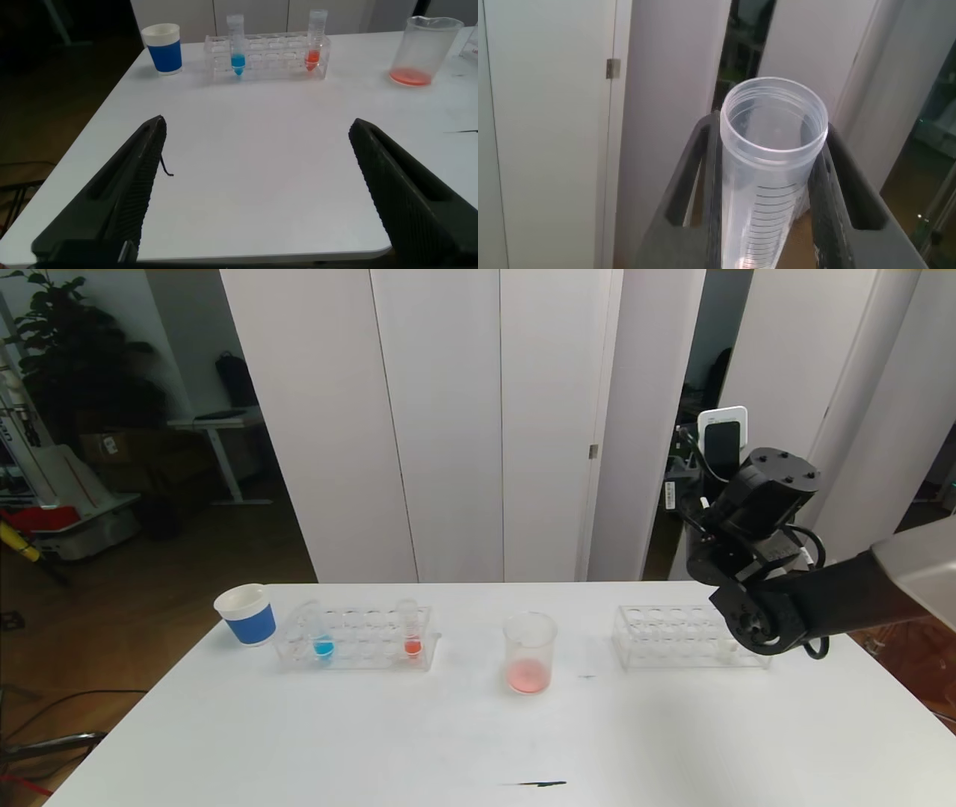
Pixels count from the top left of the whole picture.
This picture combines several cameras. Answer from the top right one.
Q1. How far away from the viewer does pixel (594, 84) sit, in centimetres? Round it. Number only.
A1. 73

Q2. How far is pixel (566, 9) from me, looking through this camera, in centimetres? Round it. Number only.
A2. 71

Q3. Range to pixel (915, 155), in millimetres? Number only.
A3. 2966

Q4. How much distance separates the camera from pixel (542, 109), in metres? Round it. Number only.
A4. 0.83

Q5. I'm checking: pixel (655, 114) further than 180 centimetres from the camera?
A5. no

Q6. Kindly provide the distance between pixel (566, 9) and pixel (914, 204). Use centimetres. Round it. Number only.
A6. 235

